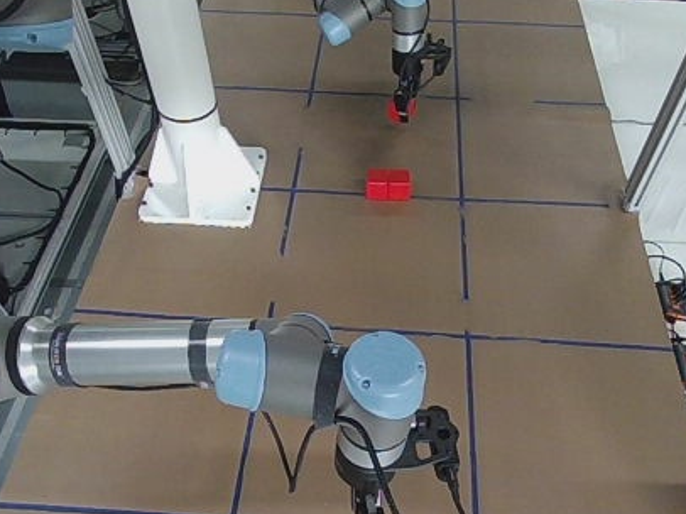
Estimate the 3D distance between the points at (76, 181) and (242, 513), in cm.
206.7
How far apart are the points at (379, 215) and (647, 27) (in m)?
1.39
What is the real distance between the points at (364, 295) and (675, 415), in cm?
63.1
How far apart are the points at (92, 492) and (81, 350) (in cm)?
43.5
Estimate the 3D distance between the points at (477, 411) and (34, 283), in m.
1.80
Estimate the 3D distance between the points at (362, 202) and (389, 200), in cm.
6.3
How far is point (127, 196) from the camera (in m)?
1.46
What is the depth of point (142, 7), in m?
1.09
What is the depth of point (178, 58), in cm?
116.5
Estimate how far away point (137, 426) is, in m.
1.12
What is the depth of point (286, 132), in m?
1.62
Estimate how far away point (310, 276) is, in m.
1.33
